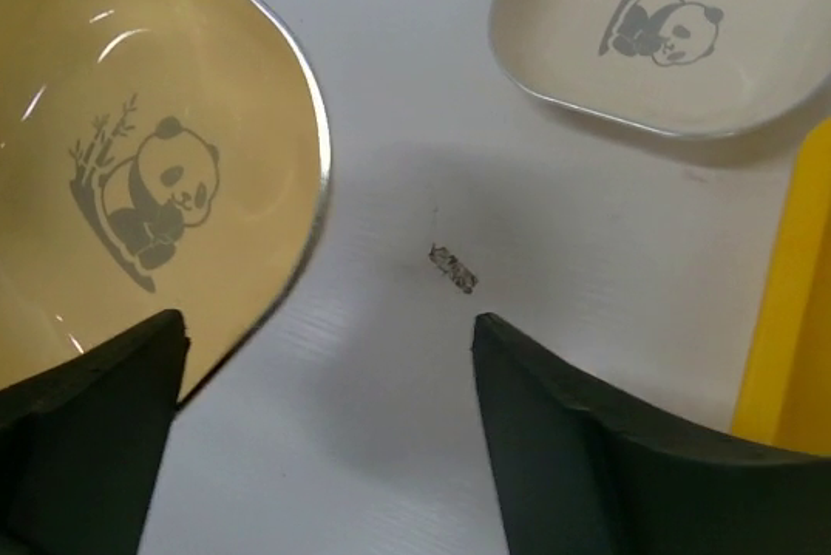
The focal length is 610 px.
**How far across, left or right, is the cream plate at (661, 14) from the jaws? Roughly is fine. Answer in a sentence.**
Laterally, the cream plate at (661, 14) lies away from the gripper tips by 0.15 meters to the right.

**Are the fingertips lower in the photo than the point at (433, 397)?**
No.

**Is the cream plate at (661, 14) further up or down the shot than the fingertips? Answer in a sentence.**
The cream plate at (661, 14) is further up in the shot.

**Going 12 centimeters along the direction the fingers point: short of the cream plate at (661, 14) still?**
yes

